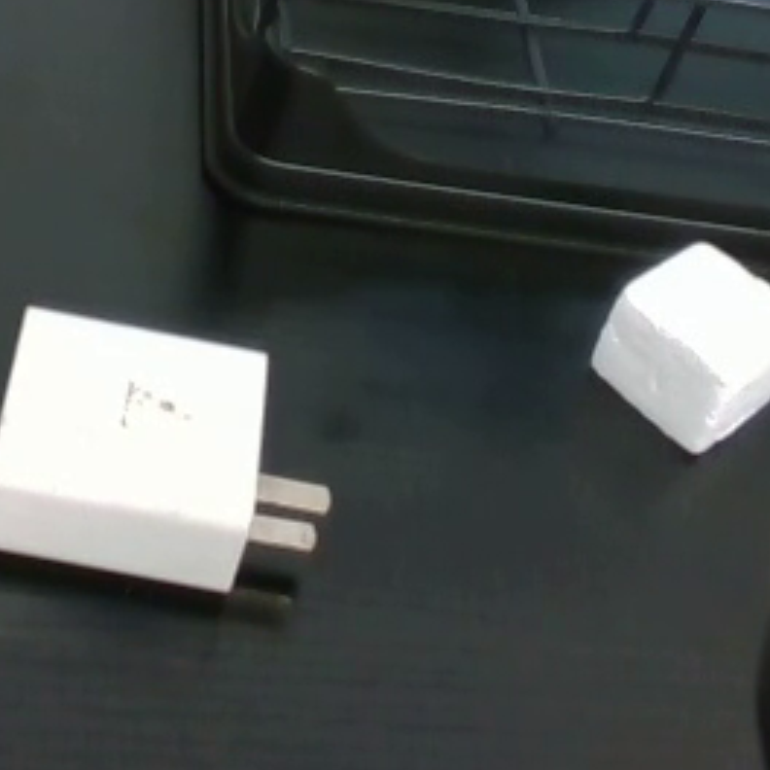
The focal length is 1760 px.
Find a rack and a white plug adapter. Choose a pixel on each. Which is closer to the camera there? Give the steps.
Rack: pixel (503, 51), depth ≈ 49.7 cm
White plug adapter: pixel (132, 430), depth ≈ 34.7 cm
Comparison: 34.7 < 49.7
Closer: white plug adapter
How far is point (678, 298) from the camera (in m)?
0.416
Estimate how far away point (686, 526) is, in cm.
39.7
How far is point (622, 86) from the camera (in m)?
0.497
